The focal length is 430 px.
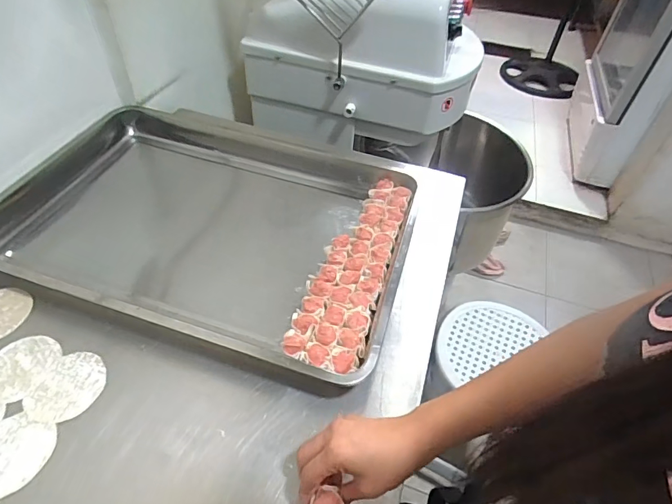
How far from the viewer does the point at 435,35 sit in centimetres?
85.3

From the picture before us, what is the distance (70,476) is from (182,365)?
0.14m

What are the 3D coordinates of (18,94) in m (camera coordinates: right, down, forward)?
(-0.503, -0.250, 0.671)

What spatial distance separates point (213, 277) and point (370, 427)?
32.8 cm

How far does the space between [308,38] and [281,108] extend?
169mm

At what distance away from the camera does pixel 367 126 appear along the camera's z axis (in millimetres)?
979

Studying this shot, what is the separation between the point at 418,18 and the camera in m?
0.77

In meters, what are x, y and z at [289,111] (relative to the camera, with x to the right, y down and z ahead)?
(-0.112, -0.339, 1.015)

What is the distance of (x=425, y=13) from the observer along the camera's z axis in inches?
30.29

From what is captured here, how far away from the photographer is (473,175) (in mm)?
1091

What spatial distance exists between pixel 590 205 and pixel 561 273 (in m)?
0.34

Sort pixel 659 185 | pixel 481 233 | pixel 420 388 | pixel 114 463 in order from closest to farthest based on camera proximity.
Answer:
1. pixel 114 463
2. pixel 420 388
3. pixel 481 233
4. pixel 659 185

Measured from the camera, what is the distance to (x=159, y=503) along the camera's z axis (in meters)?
0.42

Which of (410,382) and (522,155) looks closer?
(410,382)

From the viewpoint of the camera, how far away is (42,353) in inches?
20.44

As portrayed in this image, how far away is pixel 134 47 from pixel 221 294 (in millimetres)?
570

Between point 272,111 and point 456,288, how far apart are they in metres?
0.93

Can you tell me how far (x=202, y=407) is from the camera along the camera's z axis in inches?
19.29

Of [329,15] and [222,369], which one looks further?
[329,15]

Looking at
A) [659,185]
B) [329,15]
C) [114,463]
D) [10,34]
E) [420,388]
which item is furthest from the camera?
[659,185]

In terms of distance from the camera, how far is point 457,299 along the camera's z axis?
153.9 centimetres

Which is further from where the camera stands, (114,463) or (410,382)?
(410,382)

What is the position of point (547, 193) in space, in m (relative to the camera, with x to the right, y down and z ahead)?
(0.882, -0.243, 1.770)
